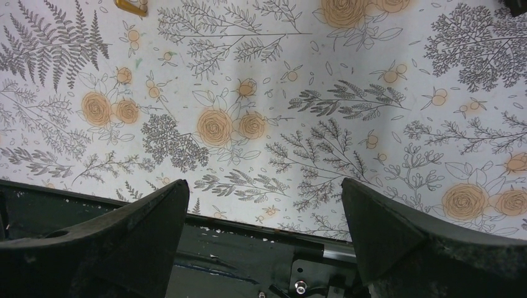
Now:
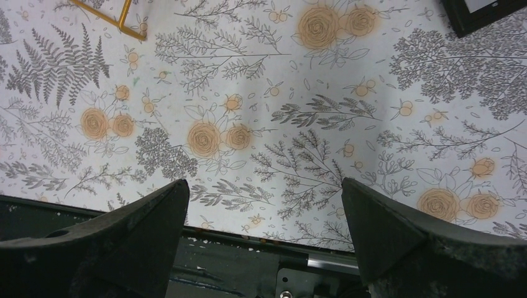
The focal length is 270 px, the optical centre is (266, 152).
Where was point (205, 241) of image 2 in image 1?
[218, 230]
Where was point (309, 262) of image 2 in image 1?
[325, 254]
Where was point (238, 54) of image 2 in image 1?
[252, 33]
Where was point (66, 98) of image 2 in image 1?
[63, 81]
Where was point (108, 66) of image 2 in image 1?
[106, 45]
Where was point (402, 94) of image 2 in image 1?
[436, 80]
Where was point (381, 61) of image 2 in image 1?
[416, 43]
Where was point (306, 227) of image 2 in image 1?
[323, 219]
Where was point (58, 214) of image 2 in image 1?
[67, 201]
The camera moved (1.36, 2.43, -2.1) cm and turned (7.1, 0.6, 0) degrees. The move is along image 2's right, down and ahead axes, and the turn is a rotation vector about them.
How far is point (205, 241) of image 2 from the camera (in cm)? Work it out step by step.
Match in image 1: (218, 230)
Lens distortion: small
Without the rotation = (218, 230) rotated by (-7.1, -0.6, 0) degrees = (213, 268)
Parallax in y = 268 - 241 = 27 px
Pixels from centre = 268 - 152 = 116 px
Depth = (focal length * move down - pixels from centre * move ahead) / parallax = (270 * 2.43 - 116 * (-2.1)) / 27 = (656.1 - (-243.6)) / 27 = 899.7 / 27 = 33.3 cm
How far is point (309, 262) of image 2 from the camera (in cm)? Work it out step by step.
Match in image 1: (325, 254)
Lens distortion: small
Without the rotation = (325, 254) rotated by (-7.1, -0.6, 0) degrees = (325, 294)
Parallax in y = 294 - 262 = 32 px
Pixels from centre = 294 - 152 = 142 px
Depth = (focal length * move down - pixels from centre * move ahead) / parallax = (270 * 2.43 - 142 * (-2.1)) / 32 = (656.1 - (-298.2)) / 32 = 954.3 / 32 = 29.8 cm
